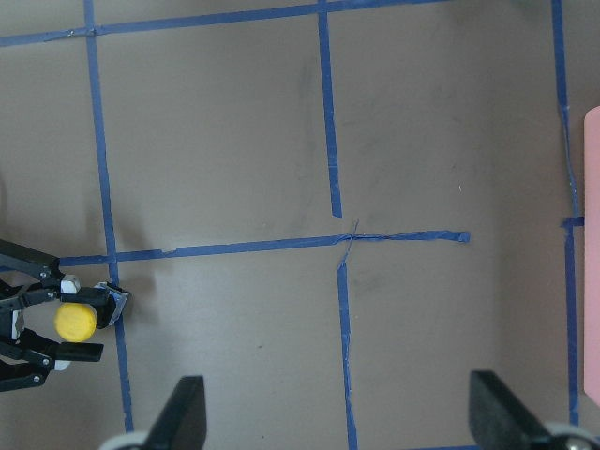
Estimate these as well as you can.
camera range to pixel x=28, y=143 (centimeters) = 45.7
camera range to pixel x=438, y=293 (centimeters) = 45.5
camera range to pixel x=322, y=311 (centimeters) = 46.0
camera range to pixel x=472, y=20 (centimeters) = 43.4
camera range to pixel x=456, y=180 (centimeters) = 44.6
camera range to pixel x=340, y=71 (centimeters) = 44.2
